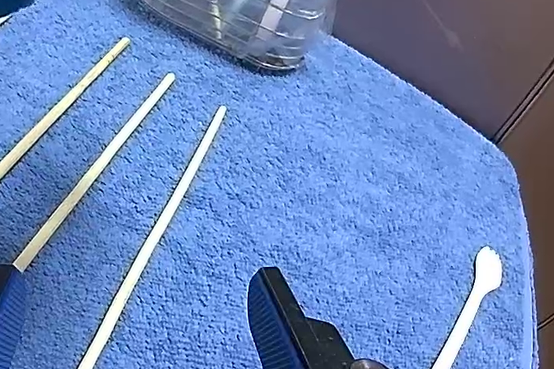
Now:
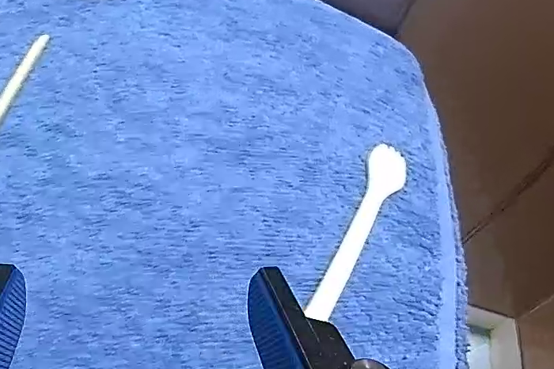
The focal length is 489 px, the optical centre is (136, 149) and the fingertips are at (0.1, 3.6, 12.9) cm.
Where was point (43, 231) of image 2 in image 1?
[229, 291]
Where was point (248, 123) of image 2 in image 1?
[387, 215]
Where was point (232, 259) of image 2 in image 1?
[372, 333]
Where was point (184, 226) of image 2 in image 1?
[338, 301]
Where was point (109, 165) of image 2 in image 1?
[281, 239]
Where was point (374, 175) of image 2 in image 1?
[478, 274]
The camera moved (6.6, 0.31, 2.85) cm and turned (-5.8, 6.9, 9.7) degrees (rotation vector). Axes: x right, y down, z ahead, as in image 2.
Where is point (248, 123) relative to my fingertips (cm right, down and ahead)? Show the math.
In image 1: (387, 215)
Lens distortion: too large to triangulate
Depth by eye ≈ 28.0 cm
Right of the camera = (x - centre x) * depth / focal length = (248 - 136) * 28.0 / 489 = 6.4 cm
Down from the camera = (y - centre y) * depth / focal length = (123 - 149) * 28.0 / 489 = -1.5 cm
Offset = (right, down, depth) - fingertips = (6.4, -1.5, 28.0) - (0.1, 3.6, 12.9) = (6.3, -5.1, 15.1) cm
If I closed now, would that point be between the fingertips? no
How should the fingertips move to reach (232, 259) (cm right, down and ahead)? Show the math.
In image 1: (372, 333)
Lens distortion: too large to triangulate
Depth by eye ≈ 21.8 cm
Right of the camera ≈ 4.4 cm
Down from the camera ≈ 5.0 cm
Offset = (right, down, depth) - fingertips = (4.4, 5.0, 21.8) - (0.1, 3.6, 12.9) = (4.3, 1.4, 8.9) cm
If I closed now, would that point be between the fingertips? no
